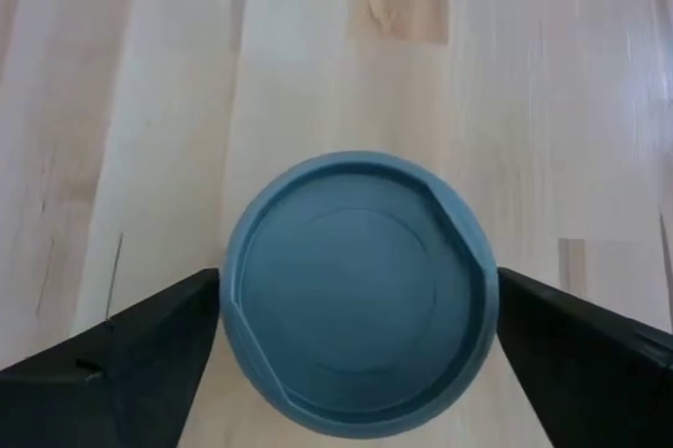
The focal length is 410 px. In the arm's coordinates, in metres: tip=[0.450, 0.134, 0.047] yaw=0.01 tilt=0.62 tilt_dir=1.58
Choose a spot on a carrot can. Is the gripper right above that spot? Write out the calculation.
Carrot can: at (358, 326)
Spot straight below the gripper: (364, 292)
Error right in the picture ≈ -0.003 m
Error up in the picture ≈ -0.009 m
Picture right, in the arm's axes = (cos(yaw), sin(yaw)) = (cos(0.01), sin(0.01)) = (1.000, 0.010)
Picture up, in the arm's axes = (-sin(yaw), cos(yaw)) = (-0.010, 1.000)
Move = error right × picture right + error up × picture up = -0.003 × (1.000, 0.010) + (-0.009) × (-0.010, 1.000) = (-0.003, -0.009) m
Target = tip + move = (0.450, 0.134) + (-0.003, -0.009) = (0.447, 0.125) m
Length of the move = √((-0.003)² + (-0.009)²) = 0.009 m
Lined up (within 0.02 m)? 0.009 < 0.02, so yes
